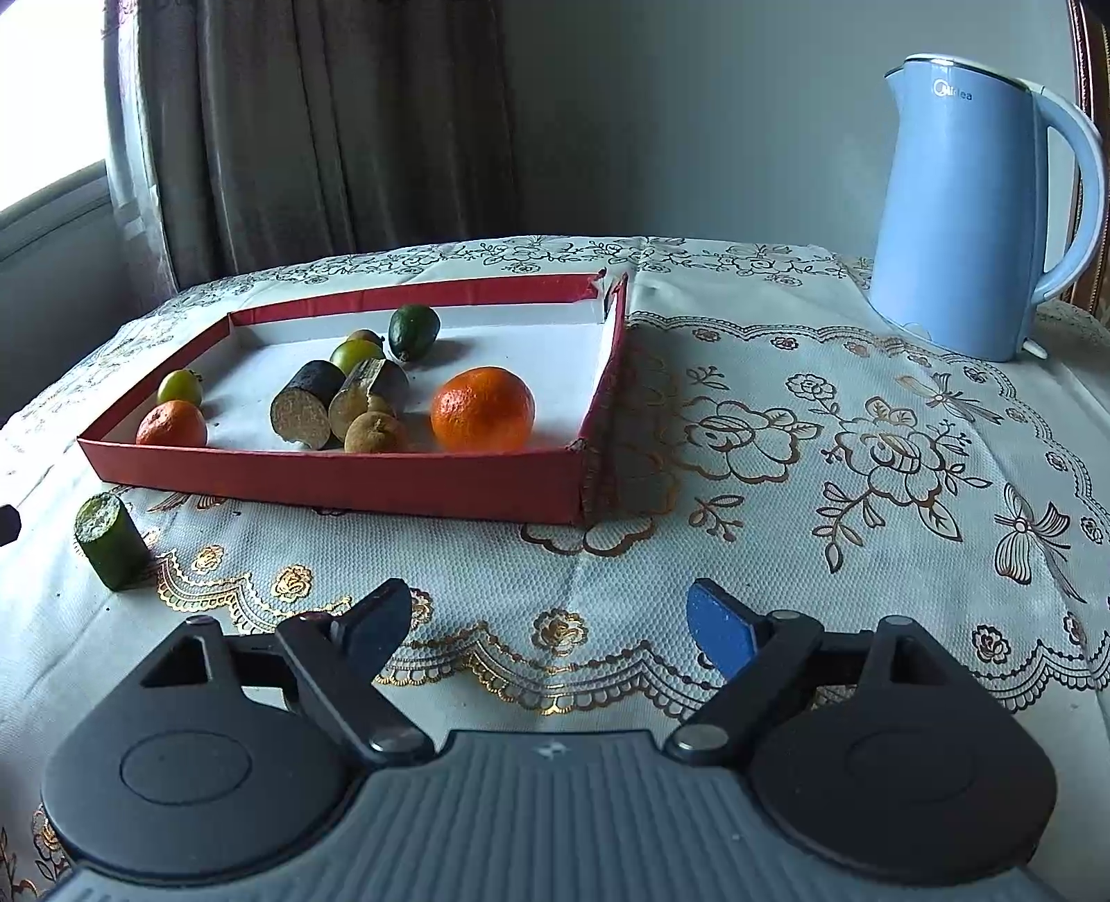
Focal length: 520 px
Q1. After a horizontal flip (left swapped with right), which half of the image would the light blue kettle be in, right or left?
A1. left

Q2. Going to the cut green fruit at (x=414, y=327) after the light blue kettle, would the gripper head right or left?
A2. left

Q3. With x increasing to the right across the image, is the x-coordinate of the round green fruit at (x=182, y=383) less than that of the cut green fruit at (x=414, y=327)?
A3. yes

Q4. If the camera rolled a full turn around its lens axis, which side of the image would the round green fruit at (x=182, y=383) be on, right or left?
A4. left

